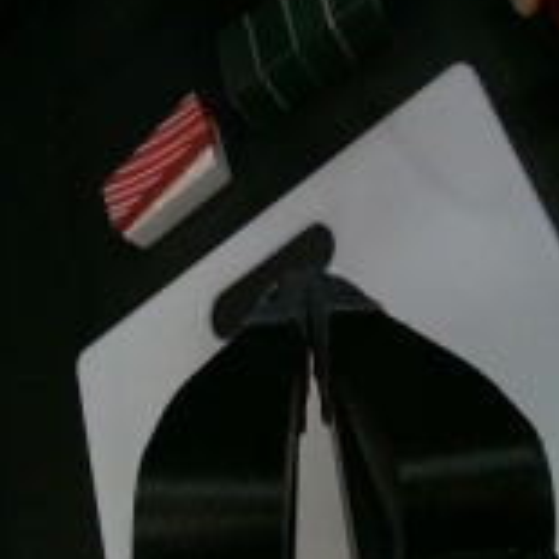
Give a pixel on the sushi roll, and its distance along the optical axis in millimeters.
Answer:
[304,34], 305 millimeters

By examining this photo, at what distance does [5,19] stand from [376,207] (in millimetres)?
389

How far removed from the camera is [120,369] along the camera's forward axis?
361 millimetres

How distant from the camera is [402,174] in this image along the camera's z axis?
0.30 m

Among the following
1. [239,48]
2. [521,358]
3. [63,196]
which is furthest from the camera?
[63,196]

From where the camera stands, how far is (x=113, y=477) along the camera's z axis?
344mm

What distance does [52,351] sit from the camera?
1.286 feet

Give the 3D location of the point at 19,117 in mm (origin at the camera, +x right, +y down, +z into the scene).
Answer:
(-220, -103, 471)

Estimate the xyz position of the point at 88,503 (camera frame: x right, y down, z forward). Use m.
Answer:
(-0.116, 0.102, 0.349)

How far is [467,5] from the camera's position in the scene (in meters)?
0.31

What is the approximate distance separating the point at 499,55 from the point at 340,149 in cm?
9.2

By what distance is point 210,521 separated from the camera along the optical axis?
72 millimetres

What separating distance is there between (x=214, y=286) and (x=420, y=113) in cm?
14.1

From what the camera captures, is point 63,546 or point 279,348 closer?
point 279,348

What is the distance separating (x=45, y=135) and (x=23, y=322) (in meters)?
0.12

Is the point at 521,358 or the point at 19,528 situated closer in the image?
the point at 521,358

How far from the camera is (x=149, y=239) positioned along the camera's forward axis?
366 mm

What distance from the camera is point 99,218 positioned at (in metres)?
0.40
